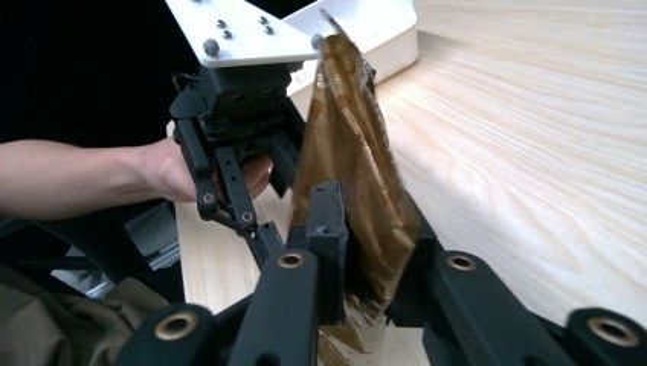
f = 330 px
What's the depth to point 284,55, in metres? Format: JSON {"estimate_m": 0.172}
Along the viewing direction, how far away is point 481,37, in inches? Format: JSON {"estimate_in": 16.4}
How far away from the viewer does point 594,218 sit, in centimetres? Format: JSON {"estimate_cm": 20.6}
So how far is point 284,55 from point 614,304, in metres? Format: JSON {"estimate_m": 0.215}
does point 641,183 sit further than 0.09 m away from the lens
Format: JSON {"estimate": true}
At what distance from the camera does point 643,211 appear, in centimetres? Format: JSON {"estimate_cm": 19.9}
